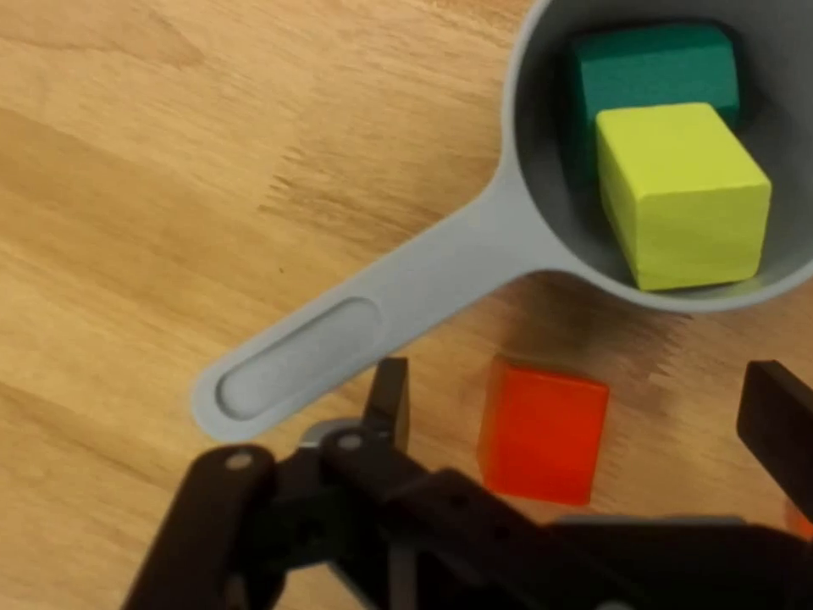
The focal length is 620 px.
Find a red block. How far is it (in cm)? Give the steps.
Pixel: (545, 437)
Endpoints: (527, 499), (552, 367)
Apparent size = sqrt((552 - 527)**2 + (499 - 367)**2) = 134 px
Real size ~ 3.5 cm
Distance from the camera = focal length * real size / apparent size = 620 * 3.5 / 134 = 16.2 cm
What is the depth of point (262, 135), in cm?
18.8
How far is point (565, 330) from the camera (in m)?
0.19
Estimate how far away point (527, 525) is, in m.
0.09
